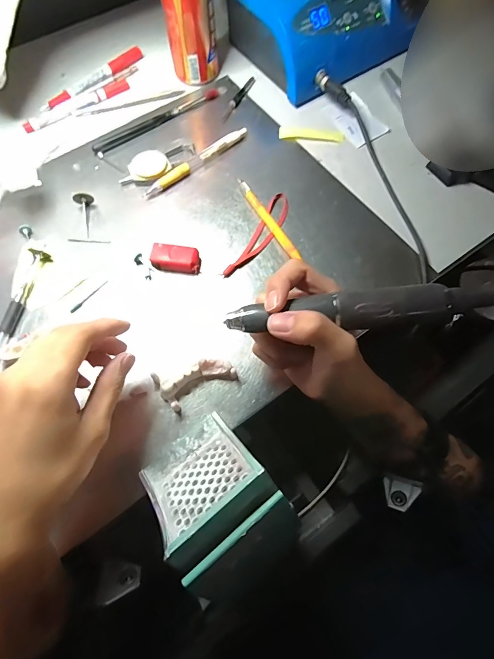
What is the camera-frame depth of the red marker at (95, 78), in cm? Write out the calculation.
Edges: (47, 109), (141, 50)
Physical span across the view ~ 14.1 cm
Span in pixels = sqrt((141 - 47)**2 + (109 - 50)**2) = 111 px
Focal length ~ 350 px
Distance = focal length * physical span / span in pixels = 350 * 14.1 / 111 = 44.5 cm
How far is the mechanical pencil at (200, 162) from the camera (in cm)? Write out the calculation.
Edges: (145, 195), (246, 129)
Physical span across the view ~ 13.4 cm
Span in pixels = sqrt((246 - 145)**2 + (195 - 129)**2) = 121 px
Distance = focal length * physical span / span in pixels = 350 * 13.4 / 121 = 38.8 cm
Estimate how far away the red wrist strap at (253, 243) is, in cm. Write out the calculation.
Edges: (283, 193), (227, 277)
Physical span across the view ~ 10.1 cm
Span in pixels = sqrt((283 - 227)**2 + (277 - 193)**2) = 101 px
Distance = focal length * physical span / span in pixels = 350 * 10.1 / 101 = 35.0 cm
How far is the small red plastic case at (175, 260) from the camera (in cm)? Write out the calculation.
Edges: (149, 256), (200, 262)
Physical span across the view ~ 4.9 cm
Span in pixels = sqrt((200 - 149)**2 + (262 - 256)**2) = 51 px
Distance = focal length * physical span / span in pixels = 350 * 4.9 / 51 = 33.6 cm
